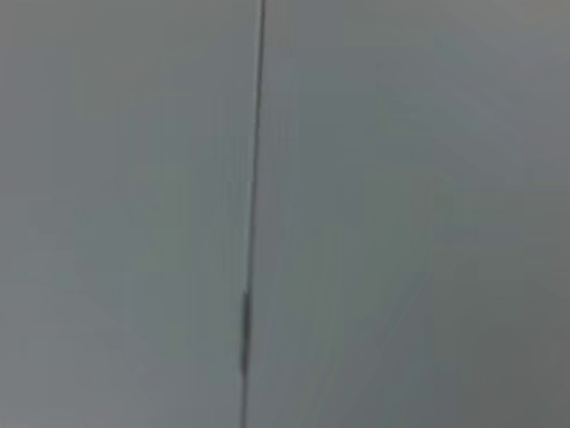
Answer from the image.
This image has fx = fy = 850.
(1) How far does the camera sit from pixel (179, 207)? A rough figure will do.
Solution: Its depth is about 53cm.
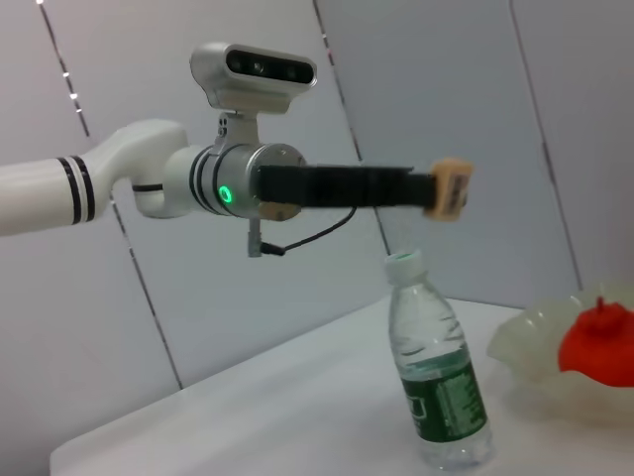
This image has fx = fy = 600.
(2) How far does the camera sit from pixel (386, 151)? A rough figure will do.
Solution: Its depth is about 95cm.
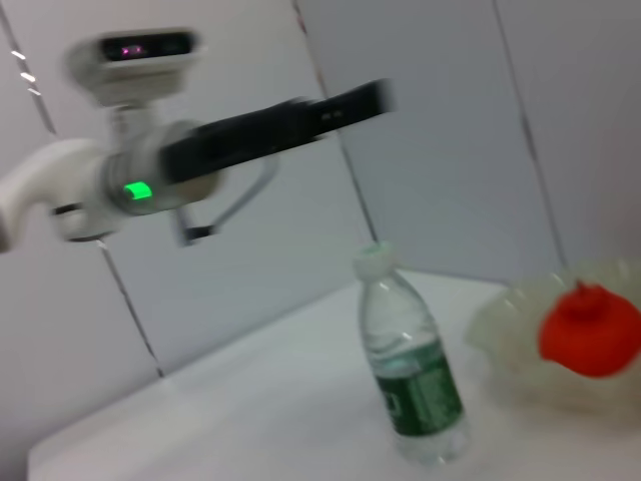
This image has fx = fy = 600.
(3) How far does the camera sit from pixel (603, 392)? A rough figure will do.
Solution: Its depth is about 45cm.
